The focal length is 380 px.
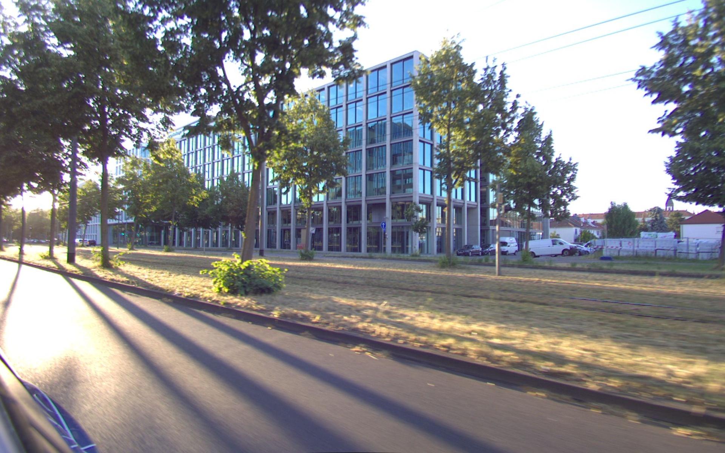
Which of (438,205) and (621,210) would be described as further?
(438,205)

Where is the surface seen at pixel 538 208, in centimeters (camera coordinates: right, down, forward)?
(1283, -117, 2663)

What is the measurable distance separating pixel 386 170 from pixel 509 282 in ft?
127

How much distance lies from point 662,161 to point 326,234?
40820 millimetres

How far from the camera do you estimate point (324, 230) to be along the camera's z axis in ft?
184

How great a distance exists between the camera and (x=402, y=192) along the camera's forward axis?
4770 cm

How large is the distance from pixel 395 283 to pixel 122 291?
748 centimetres

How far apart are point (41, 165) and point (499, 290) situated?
2197 cm

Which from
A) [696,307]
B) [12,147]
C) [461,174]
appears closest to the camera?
[696,307]

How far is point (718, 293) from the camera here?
28.9 ft

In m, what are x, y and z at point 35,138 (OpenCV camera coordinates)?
(-17.26, -4.54, 20.23)

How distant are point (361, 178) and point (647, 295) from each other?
44215 millimetres

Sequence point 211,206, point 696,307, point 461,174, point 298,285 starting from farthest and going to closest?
point 211,206 → point 461,174 → point 298,285 → point 696,307

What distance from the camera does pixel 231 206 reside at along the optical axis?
2079 inches

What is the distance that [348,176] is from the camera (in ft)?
79.8

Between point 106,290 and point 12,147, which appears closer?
point 106,290

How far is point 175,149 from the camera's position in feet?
51.0

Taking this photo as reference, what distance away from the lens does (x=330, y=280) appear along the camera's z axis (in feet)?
39.5

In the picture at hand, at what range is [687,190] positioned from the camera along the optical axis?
21.8m

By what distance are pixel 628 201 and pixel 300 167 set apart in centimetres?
4167

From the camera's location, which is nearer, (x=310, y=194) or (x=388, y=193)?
(x=310, y=194)

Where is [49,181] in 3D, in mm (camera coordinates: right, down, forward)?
(-16008, -2203, 19596)

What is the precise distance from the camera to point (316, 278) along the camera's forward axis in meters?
12.8
